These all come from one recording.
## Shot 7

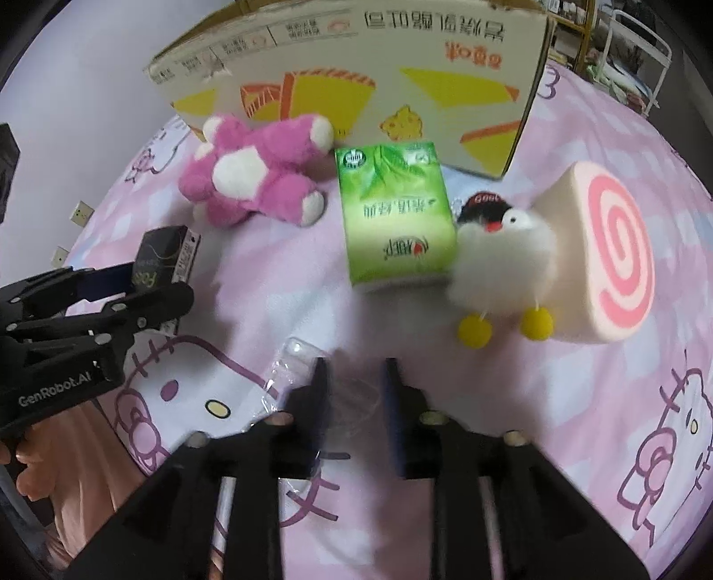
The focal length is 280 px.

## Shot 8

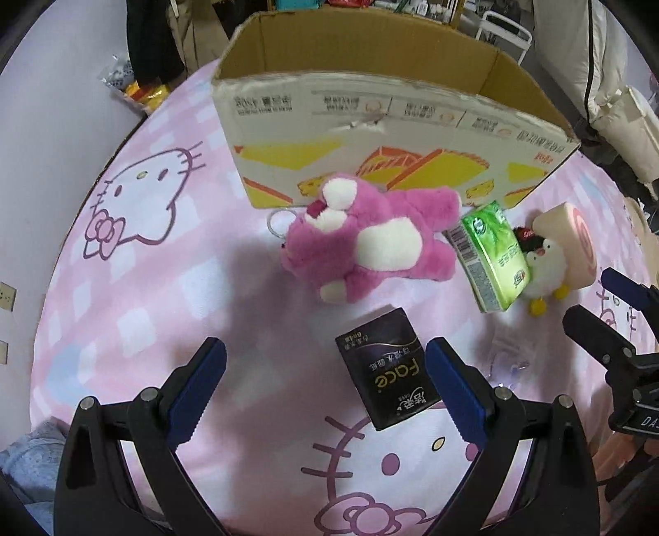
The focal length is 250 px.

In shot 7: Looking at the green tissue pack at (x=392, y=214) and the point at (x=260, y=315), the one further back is the point at (x=260, y=315).
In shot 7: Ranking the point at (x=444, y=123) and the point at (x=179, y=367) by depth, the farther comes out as the point at (x=179, y=367).
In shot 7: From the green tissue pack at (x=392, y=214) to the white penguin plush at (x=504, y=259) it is 53 mm.
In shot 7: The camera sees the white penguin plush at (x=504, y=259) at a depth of 100 mm.
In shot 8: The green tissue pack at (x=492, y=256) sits 151 mm from the camera.
